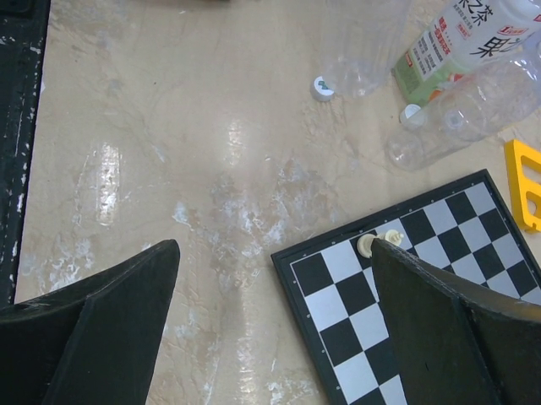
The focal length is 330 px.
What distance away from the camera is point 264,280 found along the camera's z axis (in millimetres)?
344

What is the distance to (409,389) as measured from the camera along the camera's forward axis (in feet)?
0.355

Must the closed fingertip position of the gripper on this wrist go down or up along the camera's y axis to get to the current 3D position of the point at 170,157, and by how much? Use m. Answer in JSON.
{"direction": "up", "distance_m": 0.072}

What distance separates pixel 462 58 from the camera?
14.43 inches

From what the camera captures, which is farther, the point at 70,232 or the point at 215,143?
the point at 215,143

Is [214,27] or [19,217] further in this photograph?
[214,27]

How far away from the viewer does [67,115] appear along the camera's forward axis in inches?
13.37

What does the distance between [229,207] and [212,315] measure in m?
0.110

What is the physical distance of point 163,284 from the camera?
13.0 centimetres

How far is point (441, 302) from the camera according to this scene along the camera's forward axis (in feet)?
0.284

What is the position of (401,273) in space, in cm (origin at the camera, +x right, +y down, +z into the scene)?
(4.3, 2.3, 11.4)

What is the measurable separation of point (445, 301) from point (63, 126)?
0.378 m

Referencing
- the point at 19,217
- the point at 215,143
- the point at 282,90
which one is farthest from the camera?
the point at 282,90

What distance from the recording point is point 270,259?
35.1cm

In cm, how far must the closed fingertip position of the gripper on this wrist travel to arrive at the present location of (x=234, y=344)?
21.0

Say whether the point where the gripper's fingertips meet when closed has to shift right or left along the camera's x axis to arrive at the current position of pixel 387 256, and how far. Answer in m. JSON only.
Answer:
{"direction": "right", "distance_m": 0.044}

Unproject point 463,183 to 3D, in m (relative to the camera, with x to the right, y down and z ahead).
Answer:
(0.236, -0.031, 0.418)

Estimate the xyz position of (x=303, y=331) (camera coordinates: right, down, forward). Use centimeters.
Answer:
(2.6, 11.9, 32.0)

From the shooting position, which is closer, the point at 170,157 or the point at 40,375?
the point at 40,375

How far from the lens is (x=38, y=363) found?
0.207 ft

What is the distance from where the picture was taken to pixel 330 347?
0.322 m

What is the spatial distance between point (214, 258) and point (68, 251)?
0.134 m

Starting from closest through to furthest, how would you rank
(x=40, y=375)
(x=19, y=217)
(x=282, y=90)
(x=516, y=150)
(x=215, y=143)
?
(x=40, y=375)
(x=19, y=217)
(x=215, y=143)
(x=282, y=90)
(x=516, y=150)

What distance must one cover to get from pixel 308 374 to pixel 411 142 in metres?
0.284

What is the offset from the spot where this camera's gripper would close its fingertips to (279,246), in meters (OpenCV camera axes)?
(0.004, 0.024, 0.208)

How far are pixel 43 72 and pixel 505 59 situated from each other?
1.462ft
